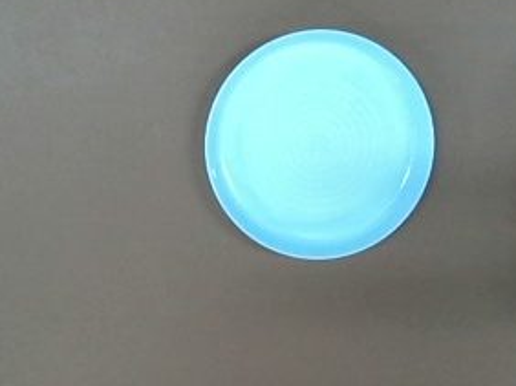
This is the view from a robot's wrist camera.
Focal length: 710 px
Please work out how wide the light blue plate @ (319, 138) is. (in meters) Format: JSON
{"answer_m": 0.186}
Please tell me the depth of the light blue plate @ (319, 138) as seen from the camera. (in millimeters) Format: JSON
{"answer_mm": 586}
